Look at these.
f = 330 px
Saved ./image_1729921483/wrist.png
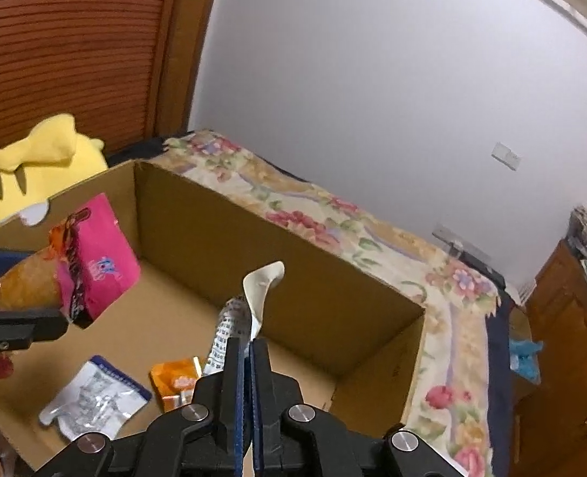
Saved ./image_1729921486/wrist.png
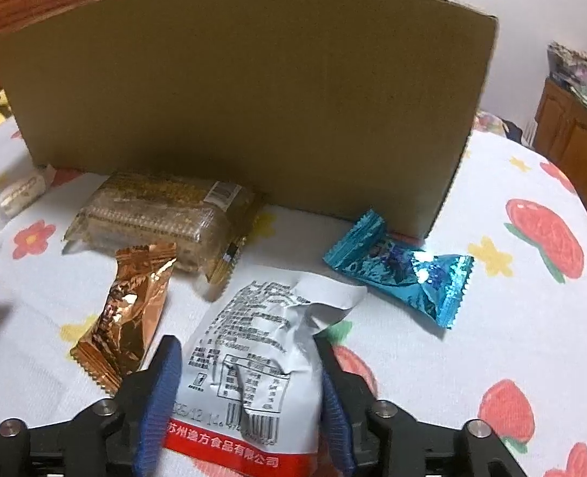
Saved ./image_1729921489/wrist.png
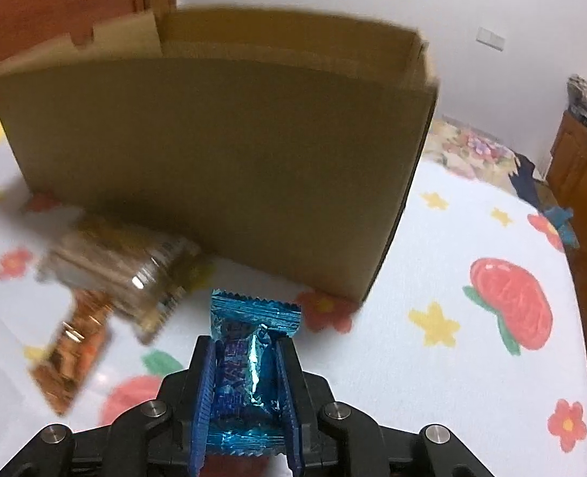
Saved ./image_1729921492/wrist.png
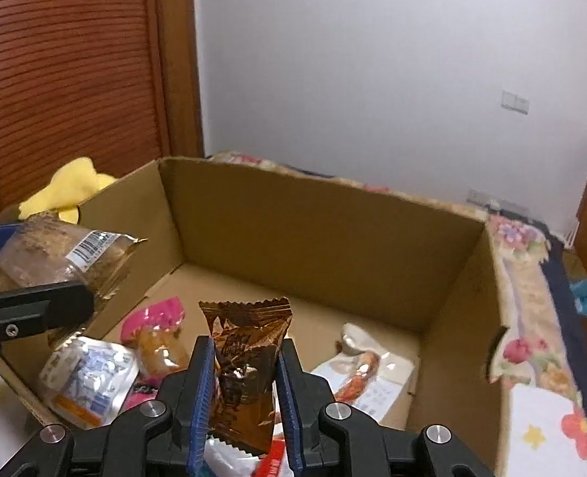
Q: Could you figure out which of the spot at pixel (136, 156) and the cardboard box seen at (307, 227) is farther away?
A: spot at pixel (136, 156)
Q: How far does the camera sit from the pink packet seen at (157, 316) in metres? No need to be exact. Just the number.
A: 0.26
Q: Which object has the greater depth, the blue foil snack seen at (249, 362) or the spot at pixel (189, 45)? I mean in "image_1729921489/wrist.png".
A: spot at pixel (189, 45)
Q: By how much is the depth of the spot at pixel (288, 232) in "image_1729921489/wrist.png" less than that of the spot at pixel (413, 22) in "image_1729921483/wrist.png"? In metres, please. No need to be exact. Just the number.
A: 1.24
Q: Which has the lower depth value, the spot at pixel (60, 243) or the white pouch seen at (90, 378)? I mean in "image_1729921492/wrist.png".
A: spot at pixel (60, 243)
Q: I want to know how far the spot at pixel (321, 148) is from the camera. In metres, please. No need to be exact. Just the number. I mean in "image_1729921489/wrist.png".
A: 0.12
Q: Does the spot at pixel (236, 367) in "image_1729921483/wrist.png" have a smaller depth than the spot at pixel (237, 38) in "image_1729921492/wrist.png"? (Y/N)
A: Y
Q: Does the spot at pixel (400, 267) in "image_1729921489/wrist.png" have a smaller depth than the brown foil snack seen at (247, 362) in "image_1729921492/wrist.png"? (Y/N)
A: N
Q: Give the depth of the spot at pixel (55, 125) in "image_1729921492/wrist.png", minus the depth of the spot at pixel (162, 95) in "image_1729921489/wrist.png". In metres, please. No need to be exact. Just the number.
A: 0.58
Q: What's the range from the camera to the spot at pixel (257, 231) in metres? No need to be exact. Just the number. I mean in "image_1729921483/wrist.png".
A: 0.28
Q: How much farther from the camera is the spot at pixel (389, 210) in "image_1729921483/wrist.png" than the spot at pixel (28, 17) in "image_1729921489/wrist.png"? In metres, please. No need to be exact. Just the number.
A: 1.42
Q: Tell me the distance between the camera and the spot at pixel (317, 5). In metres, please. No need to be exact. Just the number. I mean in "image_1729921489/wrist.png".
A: 1.58
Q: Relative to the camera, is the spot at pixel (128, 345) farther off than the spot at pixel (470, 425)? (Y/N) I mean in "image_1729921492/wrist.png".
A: Y
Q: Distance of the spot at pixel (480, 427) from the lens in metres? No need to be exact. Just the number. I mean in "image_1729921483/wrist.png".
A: 0.62
